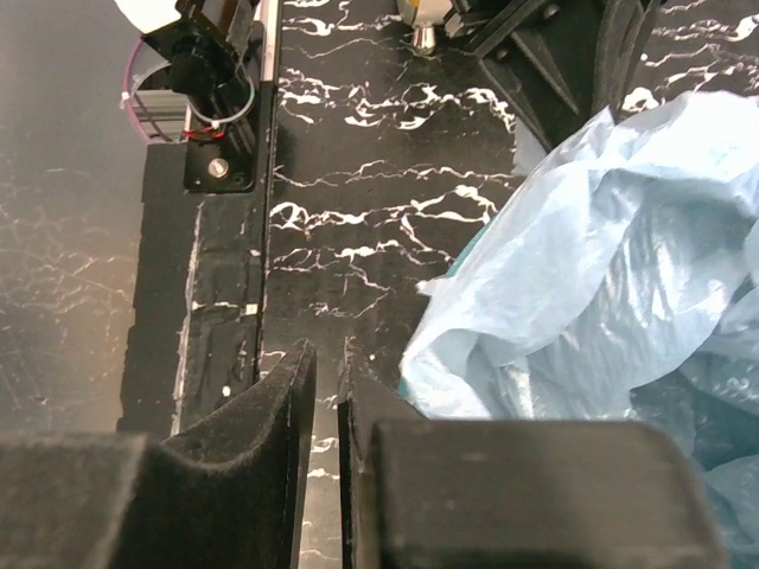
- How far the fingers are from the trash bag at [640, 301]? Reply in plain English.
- Straight-line range from the fingertips to the trash bag at [640, 301]: 16 cm.
